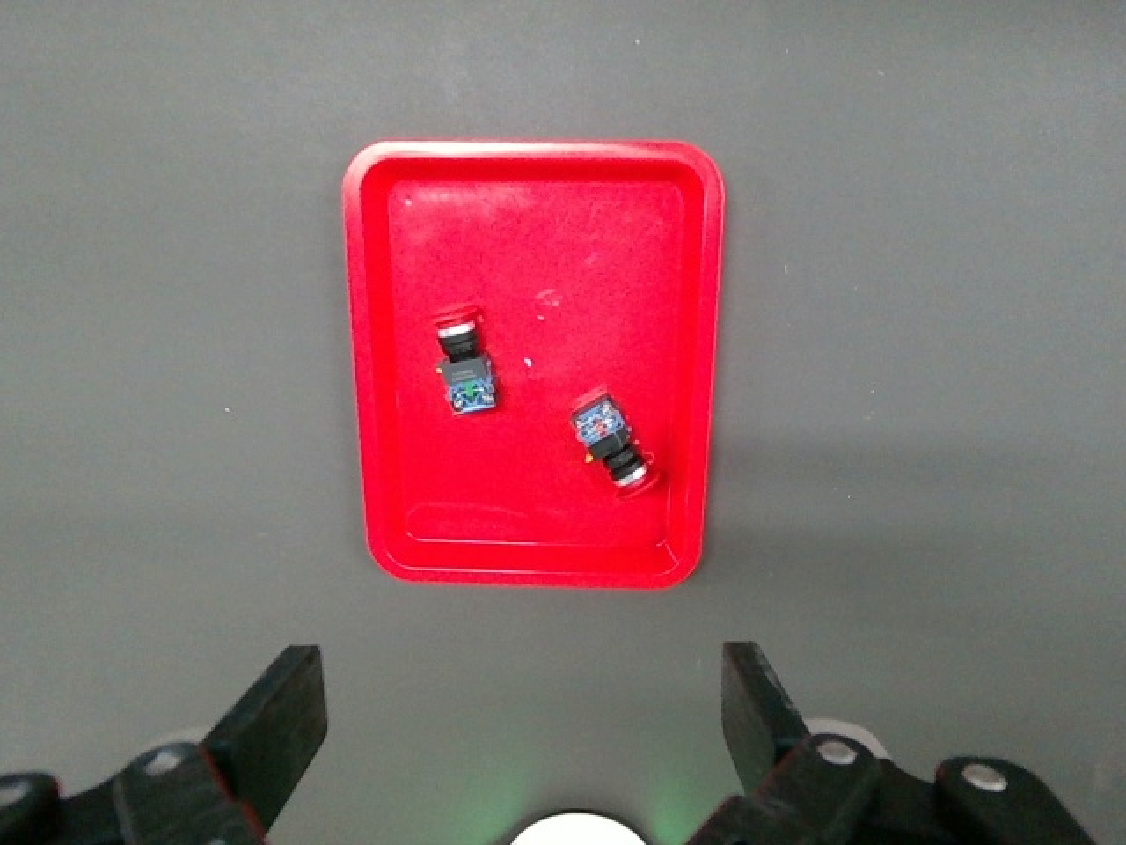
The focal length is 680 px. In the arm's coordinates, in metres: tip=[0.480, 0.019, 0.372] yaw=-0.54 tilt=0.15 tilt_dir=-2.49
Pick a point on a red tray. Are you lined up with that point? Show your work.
Red tray: pixel (581, 245)
Where the gripper would land: (582, 399)
Error right in the image ≈ 0.002 m
Error up in the image ≈ 0.115 m
Image right, in the arm's axes = (cos(yaw), sin(yaw)) = (cos(-0.54), sin(-0.54)) = (0.858, -0.514)
Image up, in the arm's axes = (-sin(yaw), cos(yaw)) = (0.514, 0.858)
Move = error right × image right + error up × image up = 0.002 × (0.858, -0.514) + 0.115 × (0.514, 0.858) = (0.061, 0.098) m
New position = tip + move = (0.480, 0.019) + (0.061, 0.098) = (0.541, 0.117) m
Distance to move = √(0.061² + 0.098²) = 0.115 m
Lined up (within 0.02 m)? 0.115 ≥ 0.02, so no
